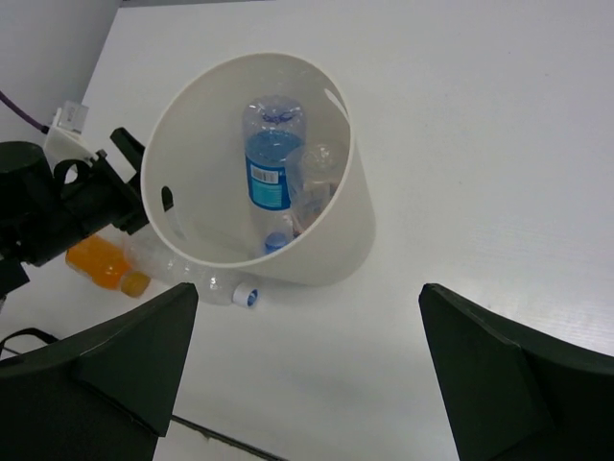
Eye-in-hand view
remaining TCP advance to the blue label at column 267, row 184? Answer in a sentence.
I'd say 0.211 m.

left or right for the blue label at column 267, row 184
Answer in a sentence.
For the blue label at column 267, row 184, it's left.

